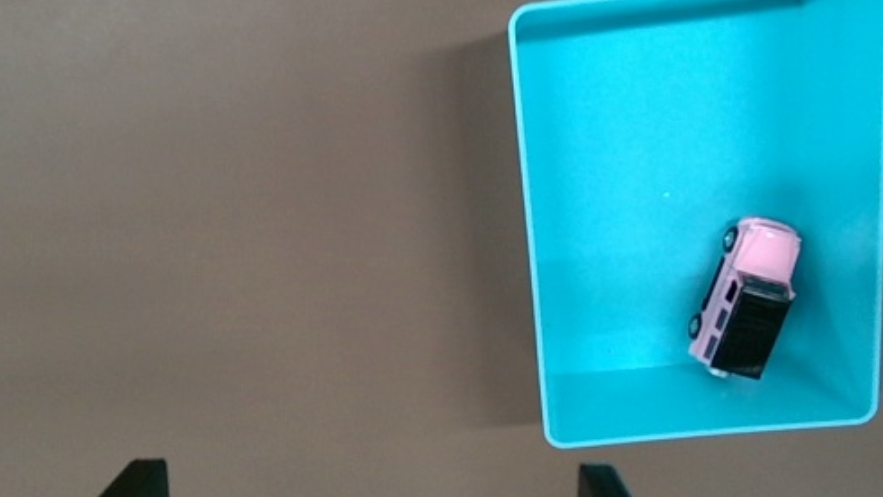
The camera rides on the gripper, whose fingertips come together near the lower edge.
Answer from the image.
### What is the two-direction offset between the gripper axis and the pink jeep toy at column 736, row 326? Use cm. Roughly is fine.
24 to the right, then 5 down

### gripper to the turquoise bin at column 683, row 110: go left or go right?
right

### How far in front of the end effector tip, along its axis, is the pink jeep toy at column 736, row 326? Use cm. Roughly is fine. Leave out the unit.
34

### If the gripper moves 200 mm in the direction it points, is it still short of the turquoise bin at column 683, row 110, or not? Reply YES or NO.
YES.

